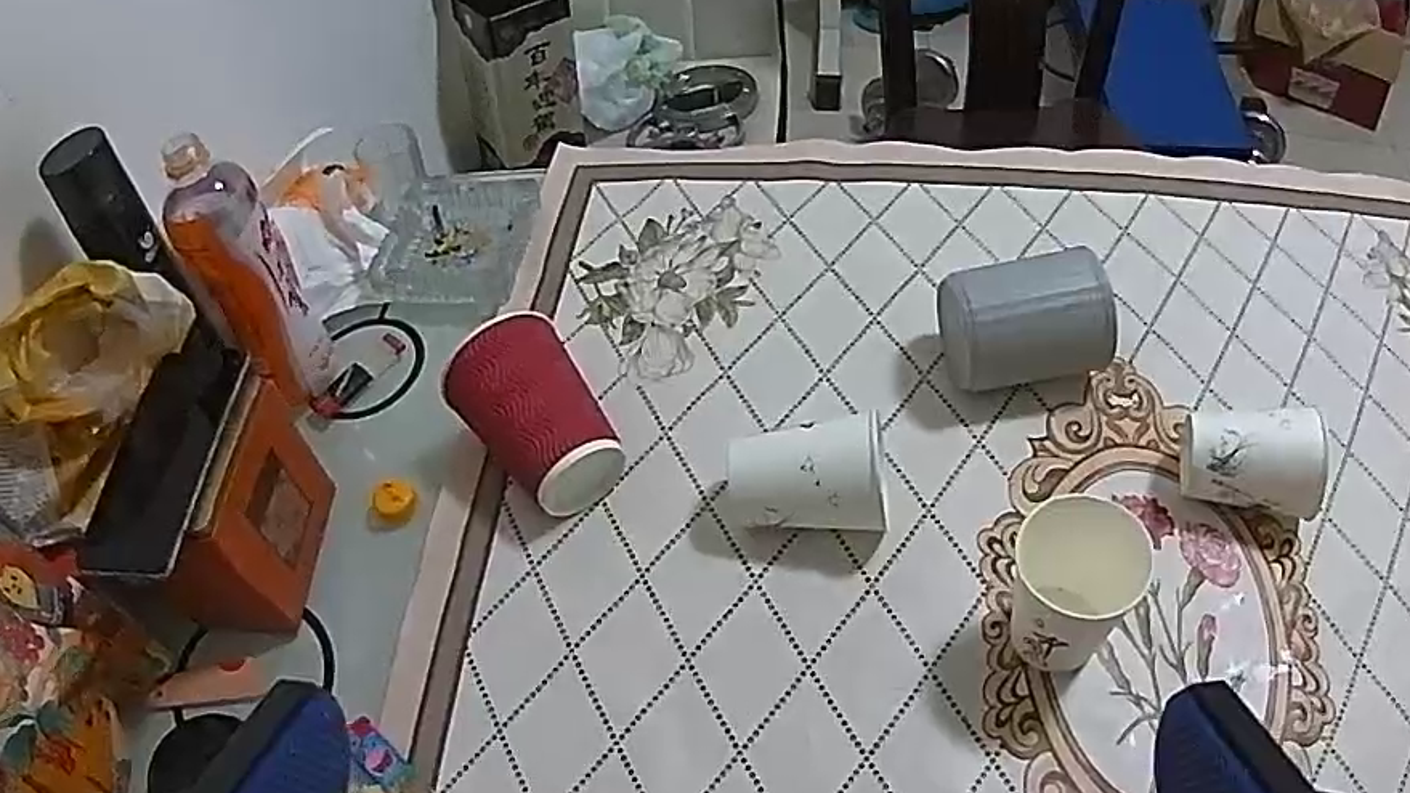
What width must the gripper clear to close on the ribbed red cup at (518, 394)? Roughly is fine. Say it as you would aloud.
Seven centimetres.
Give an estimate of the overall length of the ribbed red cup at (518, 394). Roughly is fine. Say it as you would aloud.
Thirteen centimetres.
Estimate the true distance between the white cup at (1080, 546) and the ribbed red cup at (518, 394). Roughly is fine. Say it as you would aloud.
Thirty-three centimetres.
